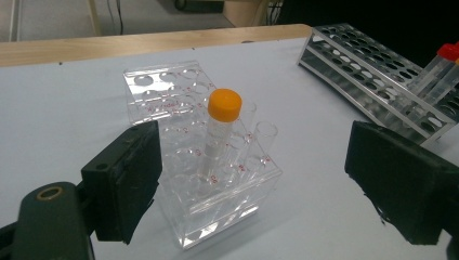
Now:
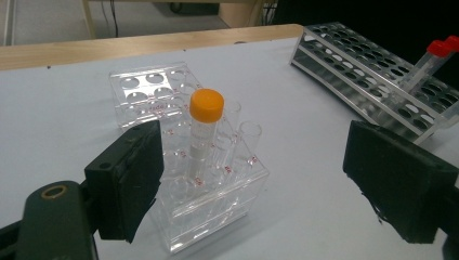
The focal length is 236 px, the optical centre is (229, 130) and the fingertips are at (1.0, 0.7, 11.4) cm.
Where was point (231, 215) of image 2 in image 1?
[241, 212]
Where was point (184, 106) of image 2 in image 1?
[197, 105]
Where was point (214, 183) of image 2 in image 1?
[226, 181]
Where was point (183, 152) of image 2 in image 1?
[198, 150]
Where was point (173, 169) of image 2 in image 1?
[187, 167]
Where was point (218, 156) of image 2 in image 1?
[230, 155]
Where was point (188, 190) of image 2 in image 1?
[200, 187]
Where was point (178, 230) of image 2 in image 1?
[192, 226]
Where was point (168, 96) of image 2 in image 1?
[181, 95]
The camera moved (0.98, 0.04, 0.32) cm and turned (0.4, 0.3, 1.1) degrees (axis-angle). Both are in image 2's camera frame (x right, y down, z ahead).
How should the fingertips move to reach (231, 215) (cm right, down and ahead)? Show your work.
In image 1: (241, 212)
Lens distortion: small, but the shift is too small to rely on once the turn is undone
Depth by eye ≈ 20.3 cm
Right of the camera = (x - centre x) * depth / focal length = (231 - 229) * 20.3 / 236 = 0.2 cm
Down from the camera = (y - centre y) * depth / focal length = (215 - 130) * 20.3 / 236 = 7.3 cm
From the fingertips = (right, down, depth) - fingertips = (0.2, 7.3, 20.3) - (1.0, 0.7, 11.4) = (-0.8, 6.6, 8.9) cm
If I closed now, would that point be between the fingertips? no
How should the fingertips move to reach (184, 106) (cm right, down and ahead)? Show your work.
In image 1: (197, 105)
Lens distortion: small
Without the rotation = (197, 105) rotated by (-0.4, -0.3, -1.1) degrees = (195, 107)
Parallax in x = 195 - 184 = 11 px
Pixels from centre = 195 - 229 = -34 px
Depth = (focal length * move right - pixels from centre * move ahead) / parallax = (236 * 0.98 - (-34) * 0.32) / 11 = (231.28 - (-10.88)) / 11 = 242.16 / 11 = 22.0 cm
Right of the camera = (x - centre x) * depth / focal length = (184 - 229) * 22.0 / 236 = -4.2 cm
Down from the camera = (y - centre y) * depth / focal length = (106 - 130) * 22.0 / 236 = -2.2 cm
From the fingertips = (right, down, depth) - fingertips = (-4.2, -2.2, 22.0) - (1.0, 0.7, 11.4) = (-5.2, -2.9, 10.6) cm
If I closed now, would that point be between the fingertips? no
